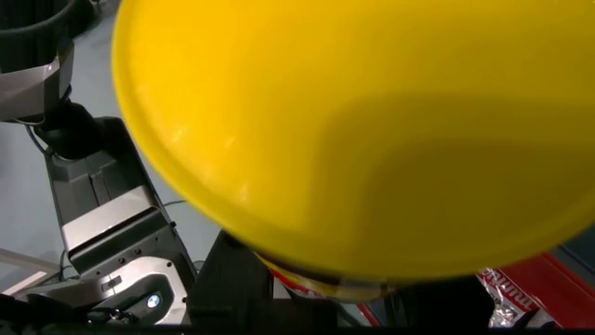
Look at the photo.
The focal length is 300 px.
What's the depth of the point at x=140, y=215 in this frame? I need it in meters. 0.482 m.
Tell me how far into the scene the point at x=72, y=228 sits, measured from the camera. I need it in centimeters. Around 47.0 cm.
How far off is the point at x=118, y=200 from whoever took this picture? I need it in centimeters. Looks like 49.0 cm.
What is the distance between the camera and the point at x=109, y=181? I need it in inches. About 20.1 in.
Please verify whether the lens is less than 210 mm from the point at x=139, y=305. no
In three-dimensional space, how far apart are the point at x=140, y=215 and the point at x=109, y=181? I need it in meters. It's about 0.089 m.
